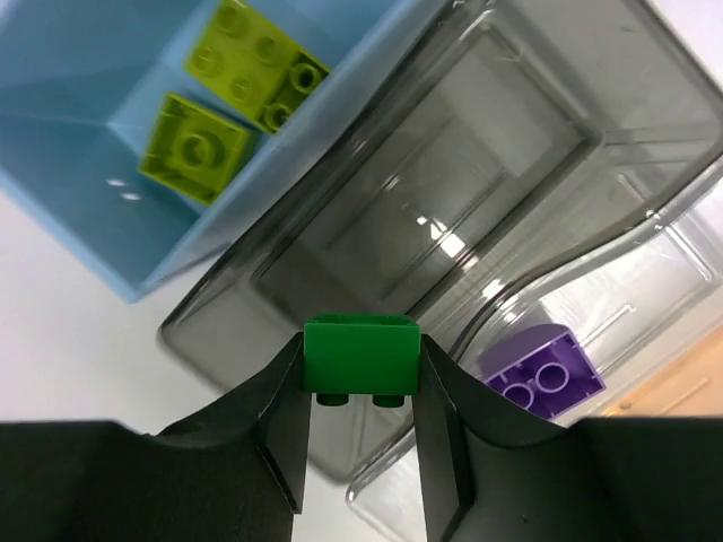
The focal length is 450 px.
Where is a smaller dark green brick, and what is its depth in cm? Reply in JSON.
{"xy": [362, 356], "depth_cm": 12.2}
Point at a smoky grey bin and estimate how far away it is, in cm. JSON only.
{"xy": [429, 216], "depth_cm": 18.8}
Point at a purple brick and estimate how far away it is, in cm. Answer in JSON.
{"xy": [541, 366], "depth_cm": 17.9}
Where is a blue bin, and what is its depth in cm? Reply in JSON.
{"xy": [68, 125], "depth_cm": 15.9}
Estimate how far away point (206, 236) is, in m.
0.130
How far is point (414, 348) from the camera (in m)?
0.122
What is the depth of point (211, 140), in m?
0.162
